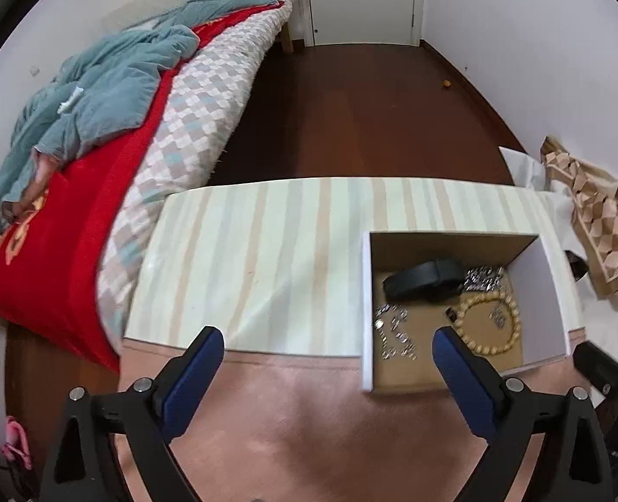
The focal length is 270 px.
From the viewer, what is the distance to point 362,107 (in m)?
1.154

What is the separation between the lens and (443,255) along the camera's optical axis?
224mm

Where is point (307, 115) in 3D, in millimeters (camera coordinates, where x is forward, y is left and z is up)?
(1155, 13, 641)

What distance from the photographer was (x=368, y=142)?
3.343 feet

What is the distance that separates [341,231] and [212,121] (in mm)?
350

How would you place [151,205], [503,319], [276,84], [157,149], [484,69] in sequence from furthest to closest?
[276,84] → [484,69] → [157,149] → [151,205] → [503,319]

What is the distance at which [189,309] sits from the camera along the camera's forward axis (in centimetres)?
26.7

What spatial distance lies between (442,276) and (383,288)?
0.054 metres

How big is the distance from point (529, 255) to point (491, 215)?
0.096 meters

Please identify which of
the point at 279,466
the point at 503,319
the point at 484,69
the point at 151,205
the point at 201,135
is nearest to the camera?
the point at 279,466

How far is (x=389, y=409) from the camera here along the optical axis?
19.9 cm

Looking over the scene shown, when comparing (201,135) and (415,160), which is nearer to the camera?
(201,135)

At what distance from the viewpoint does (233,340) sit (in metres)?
0.235

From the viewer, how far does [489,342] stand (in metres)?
0.210

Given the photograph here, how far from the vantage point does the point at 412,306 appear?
0.241 m

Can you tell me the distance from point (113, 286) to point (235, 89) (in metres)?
0.493

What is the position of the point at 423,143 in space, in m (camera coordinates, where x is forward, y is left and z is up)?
(0.992, -0.480, 0.458)

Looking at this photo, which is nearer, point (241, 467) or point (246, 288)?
point (241, 467)

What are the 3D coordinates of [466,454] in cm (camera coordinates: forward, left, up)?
(16.2, -14.2, -19.2)

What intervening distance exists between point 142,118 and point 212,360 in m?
0.503

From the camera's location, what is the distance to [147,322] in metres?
0.264

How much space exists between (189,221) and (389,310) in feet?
0.875

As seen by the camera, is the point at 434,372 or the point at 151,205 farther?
the point at 151,205
